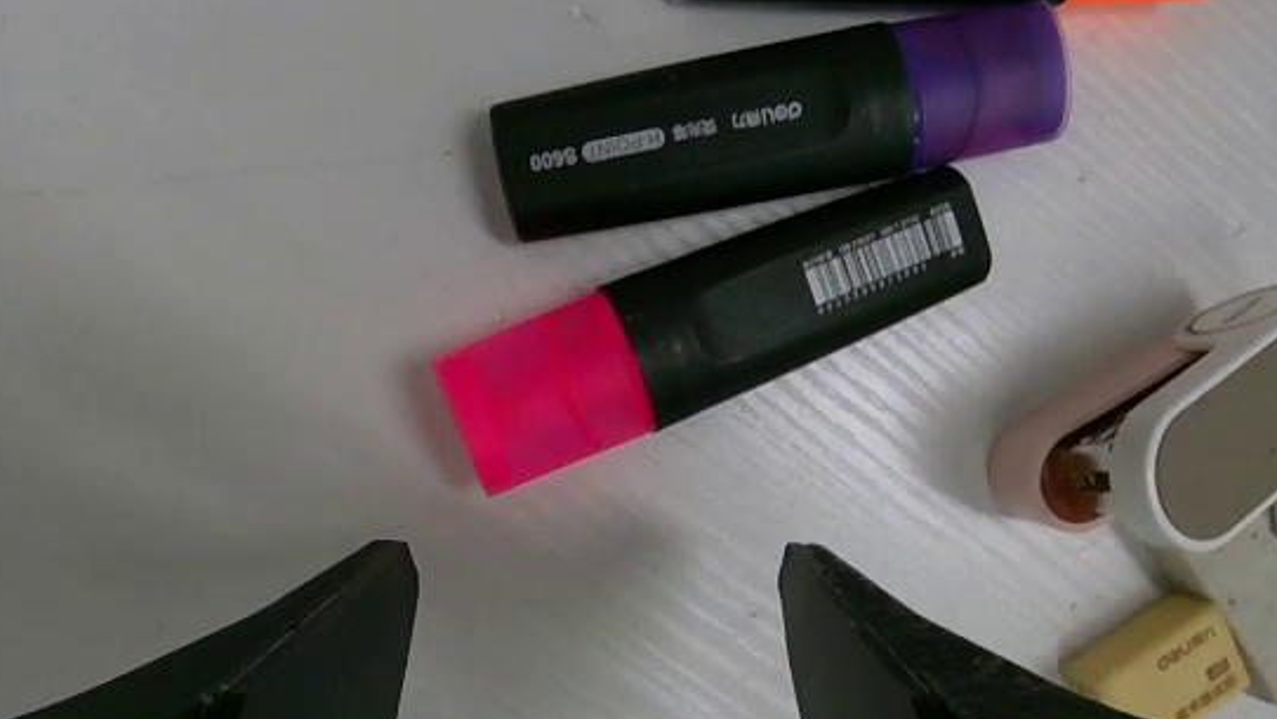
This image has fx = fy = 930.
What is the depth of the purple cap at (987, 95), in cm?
15.9
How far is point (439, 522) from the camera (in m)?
0.17
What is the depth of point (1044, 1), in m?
0.17
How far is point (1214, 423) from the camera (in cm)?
15.6
